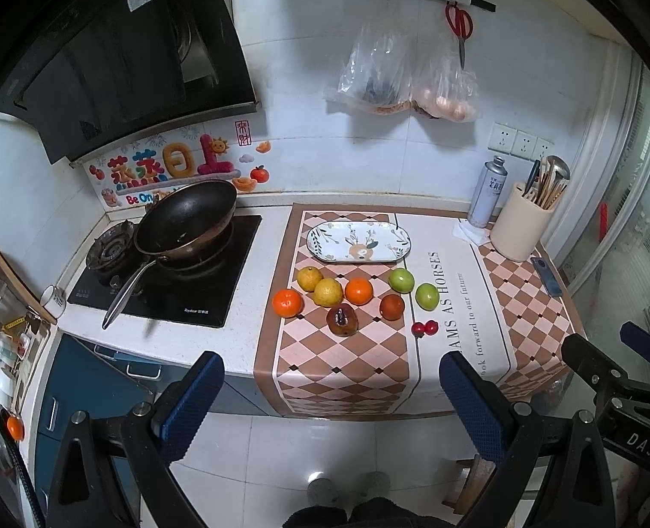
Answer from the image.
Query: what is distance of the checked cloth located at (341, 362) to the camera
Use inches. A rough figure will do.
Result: The depth is 19 inches.
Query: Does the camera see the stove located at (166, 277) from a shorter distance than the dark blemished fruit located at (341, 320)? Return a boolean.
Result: false
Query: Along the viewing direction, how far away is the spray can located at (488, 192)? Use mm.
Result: 650 millimetres from the camera.
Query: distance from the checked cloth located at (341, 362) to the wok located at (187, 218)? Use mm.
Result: About 591 millimetres apart.
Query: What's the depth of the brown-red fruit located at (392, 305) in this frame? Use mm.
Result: The depth is 515 millimetres.
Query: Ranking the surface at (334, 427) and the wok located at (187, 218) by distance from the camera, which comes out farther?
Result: The surface at (334, 427) is further away.
